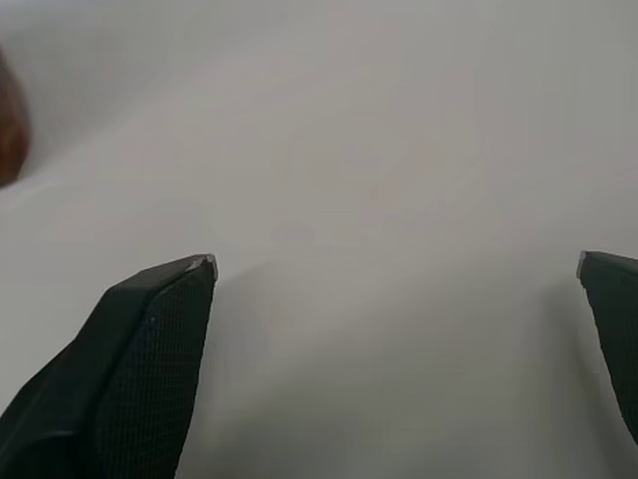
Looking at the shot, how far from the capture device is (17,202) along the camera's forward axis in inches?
6.30

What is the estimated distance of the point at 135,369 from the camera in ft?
0.226

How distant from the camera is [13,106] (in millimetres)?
161

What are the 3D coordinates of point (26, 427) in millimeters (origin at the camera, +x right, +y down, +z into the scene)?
(-31, 20, 61)

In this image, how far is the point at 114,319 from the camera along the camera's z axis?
0.073m

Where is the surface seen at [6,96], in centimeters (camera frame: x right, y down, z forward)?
(-8.8, -4.0, 15.8)

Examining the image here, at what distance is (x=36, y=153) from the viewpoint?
0.559 feet

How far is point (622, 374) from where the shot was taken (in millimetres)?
85

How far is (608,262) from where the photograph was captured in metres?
0.091

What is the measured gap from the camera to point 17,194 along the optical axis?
162mm

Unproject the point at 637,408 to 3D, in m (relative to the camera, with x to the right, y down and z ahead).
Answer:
(0.048, 0.026, 0.079)

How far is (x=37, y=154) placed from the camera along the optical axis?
170 millimetres
